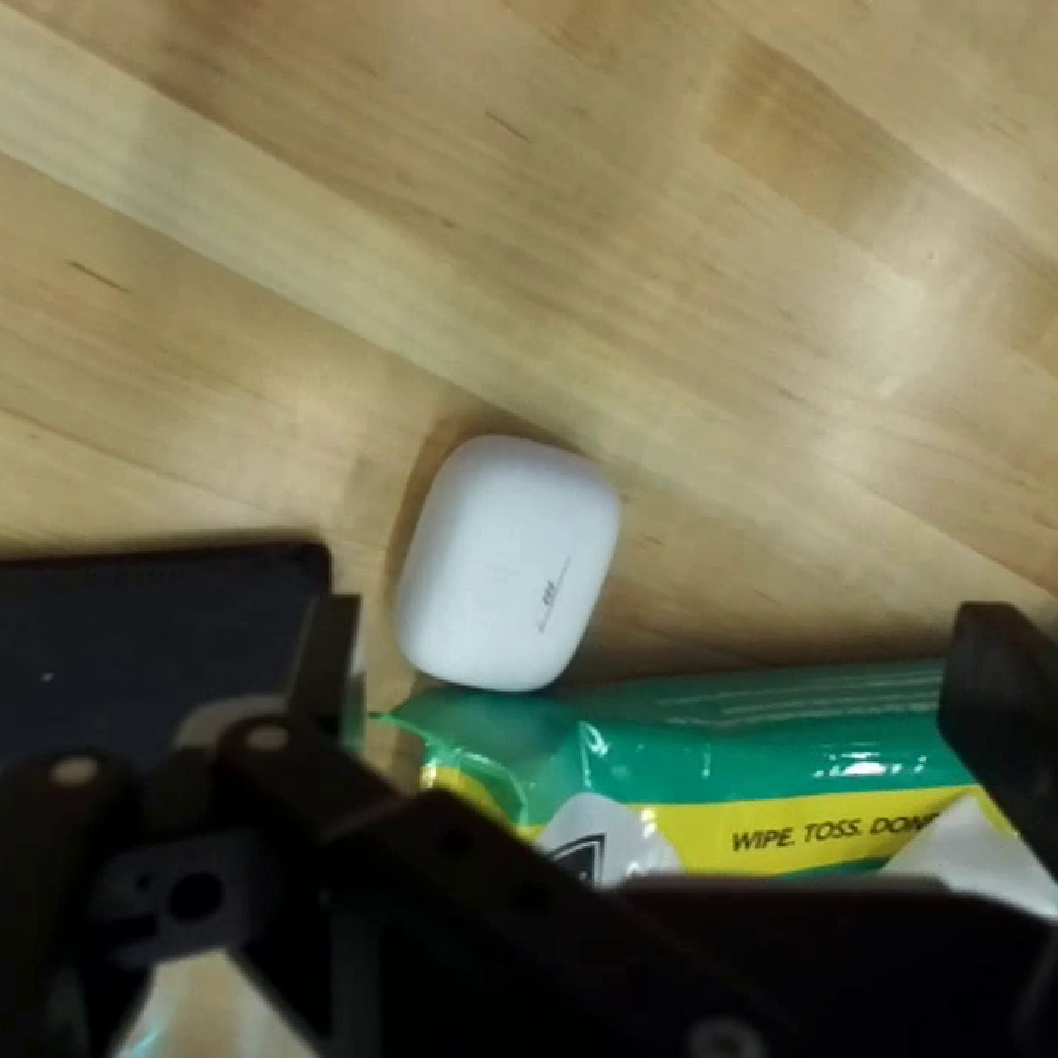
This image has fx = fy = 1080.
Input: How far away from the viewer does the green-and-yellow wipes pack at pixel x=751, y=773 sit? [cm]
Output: The green-and-yellow wipes pack at pixel x=751, y=773 sits about 26.6 cm away.
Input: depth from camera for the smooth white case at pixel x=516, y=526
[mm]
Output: 249 mm from the camera.
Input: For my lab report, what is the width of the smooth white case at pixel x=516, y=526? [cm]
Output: I'd estimate 4.7 cm.
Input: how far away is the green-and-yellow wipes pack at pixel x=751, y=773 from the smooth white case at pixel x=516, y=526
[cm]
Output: It's about 8.6 cm.
